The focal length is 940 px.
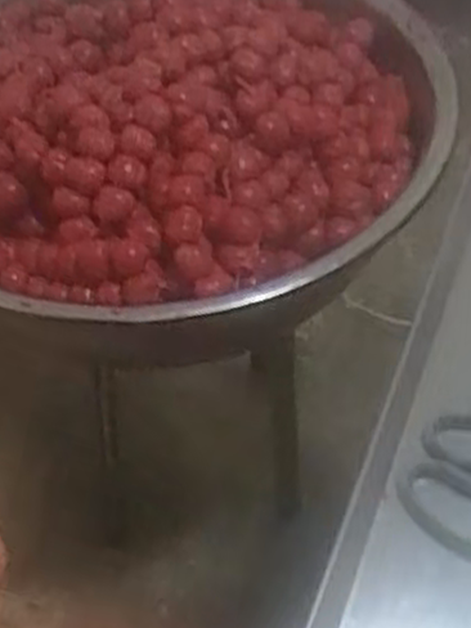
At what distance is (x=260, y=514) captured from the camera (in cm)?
141.5

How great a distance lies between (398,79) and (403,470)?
2.063 ft

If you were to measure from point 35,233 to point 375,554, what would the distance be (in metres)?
0.503

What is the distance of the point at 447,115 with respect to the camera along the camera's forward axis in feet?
3.373

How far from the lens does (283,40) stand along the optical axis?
0.973 meters

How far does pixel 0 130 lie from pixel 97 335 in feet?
0.719

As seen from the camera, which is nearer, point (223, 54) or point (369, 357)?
point (223, 54)

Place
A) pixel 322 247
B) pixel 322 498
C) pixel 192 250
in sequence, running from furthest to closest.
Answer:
pixel 322 498
pixel 322 247
pixel 192 250

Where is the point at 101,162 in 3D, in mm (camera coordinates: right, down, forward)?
(-122, -136, 875)

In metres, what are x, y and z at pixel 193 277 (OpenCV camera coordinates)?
(-0.038, -0.032, 0.864)

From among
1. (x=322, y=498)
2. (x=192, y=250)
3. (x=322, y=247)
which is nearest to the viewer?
(x=192, y=250)

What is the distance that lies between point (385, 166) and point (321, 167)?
0.304 ft

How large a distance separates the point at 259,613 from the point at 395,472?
0.868 m

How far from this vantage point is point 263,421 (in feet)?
4.784

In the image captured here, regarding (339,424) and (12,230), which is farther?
(339,424)

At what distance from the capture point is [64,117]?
90.2 centimetres

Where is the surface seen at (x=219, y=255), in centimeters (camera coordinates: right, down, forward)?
(-1.5, -5.3, 88.2)

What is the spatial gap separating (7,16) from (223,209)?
16.22 inches

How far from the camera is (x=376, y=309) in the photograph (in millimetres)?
1550

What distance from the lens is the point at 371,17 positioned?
3.651 feet

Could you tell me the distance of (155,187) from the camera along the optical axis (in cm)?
87.8

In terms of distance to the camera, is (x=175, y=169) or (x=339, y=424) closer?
(x=175, y=169)

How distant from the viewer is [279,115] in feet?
3.035
